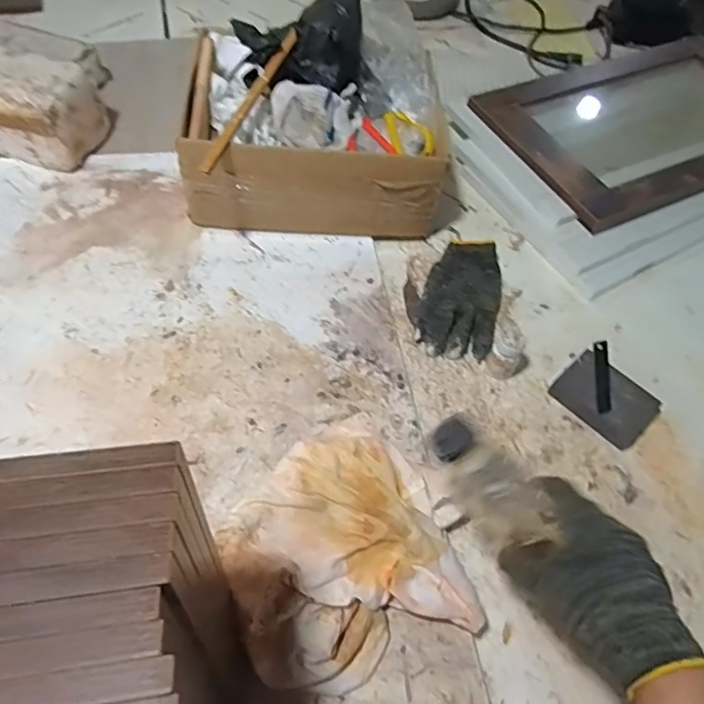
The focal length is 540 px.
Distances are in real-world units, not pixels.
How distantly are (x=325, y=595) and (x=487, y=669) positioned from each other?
0.162m

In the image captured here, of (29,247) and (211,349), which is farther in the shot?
(29,247)

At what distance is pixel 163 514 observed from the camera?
224 mm

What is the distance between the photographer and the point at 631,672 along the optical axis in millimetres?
334

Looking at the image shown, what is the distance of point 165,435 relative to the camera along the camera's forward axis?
1.760 ft

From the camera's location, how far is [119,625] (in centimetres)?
20.1

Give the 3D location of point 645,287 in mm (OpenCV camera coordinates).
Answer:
(387, -85, 713)

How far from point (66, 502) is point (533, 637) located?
1.369 feet

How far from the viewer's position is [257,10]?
1.066 meters

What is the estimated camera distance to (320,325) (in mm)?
627

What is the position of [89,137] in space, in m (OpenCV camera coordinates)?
(-0.356, -0.291, 0.734)

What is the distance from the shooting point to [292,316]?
631mm

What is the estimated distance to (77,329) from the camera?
59.6 centimetres

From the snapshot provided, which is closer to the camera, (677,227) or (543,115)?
(677,227)

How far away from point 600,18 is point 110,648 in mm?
1300

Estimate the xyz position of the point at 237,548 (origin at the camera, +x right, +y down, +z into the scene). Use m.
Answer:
(-0.087, 0.150, 0.412)

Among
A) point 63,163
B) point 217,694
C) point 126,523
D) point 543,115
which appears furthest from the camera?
point 543,115

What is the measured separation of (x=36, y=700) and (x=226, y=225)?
57.6cm

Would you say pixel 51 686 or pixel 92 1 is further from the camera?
pixel 92 1

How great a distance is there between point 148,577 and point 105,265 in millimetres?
528

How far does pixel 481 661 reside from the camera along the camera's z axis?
18.22 inches

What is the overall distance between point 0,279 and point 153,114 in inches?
19.79

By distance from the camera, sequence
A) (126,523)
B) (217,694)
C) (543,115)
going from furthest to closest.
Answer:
(543,115)
(217,694)
(126,523)
